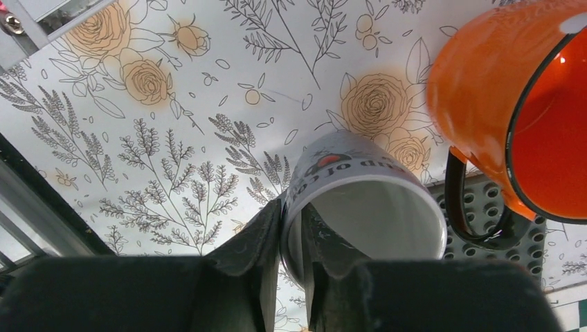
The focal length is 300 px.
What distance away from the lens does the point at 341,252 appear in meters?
0.082

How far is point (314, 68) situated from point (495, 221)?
0.550ft

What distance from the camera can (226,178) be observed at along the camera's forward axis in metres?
0.207

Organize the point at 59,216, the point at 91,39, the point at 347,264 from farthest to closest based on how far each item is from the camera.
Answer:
the point at 59,216, the point at 91,39, the point at 347,264

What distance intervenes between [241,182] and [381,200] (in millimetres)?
95

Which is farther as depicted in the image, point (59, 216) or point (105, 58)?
point (59, 216)

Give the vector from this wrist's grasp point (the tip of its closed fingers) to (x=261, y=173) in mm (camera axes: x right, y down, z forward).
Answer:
(-21, -15, 56)

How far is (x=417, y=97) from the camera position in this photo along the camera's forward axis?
18.3cm

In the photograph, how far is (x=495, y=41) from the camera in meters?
0.125

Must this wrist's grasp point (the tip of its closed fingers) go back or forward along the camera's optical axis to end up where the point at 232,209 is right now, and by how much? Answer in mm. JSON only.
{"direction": "forward", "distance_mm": 67}

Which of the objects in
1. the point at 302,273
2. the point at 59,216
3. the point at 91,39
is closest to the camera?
the point at 302,273

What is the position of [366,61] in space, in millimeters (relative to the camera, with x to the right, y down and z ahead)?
(42, -63, 175)

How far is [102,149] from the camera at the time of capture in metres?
0.197

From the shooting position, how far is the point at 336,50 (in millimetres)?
172

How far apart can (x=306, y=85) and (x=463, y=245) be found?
16.5 cm

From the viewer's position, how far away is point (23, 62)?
0.174m

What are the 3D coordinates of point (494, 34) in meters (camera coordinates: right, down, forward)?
(0.087, -0.059, 0.128)

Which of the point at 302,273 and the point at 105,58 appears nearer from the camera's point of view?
the point at 302,273

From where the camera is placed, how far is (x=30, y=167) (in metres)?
0.203

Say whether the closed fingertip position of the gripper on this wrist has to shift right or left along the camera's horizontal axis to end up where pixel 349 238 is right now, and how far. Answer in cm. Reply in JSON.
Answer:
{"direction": "right", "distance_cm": 3.3}

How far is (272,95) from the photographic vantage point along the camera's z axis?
18.3 cm

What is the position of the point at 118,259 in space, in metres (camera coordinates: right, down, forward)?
(-0.020, 0.010, 0.034)

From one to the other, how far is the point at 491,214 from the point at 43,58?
30.5cm

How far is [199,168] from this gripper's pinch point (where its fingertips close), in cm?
8.5

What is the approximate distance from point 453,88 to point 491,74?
0.027 metres

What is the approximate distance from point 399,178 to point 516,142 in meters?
0.115

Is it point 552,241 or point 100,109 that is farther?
point 552,241
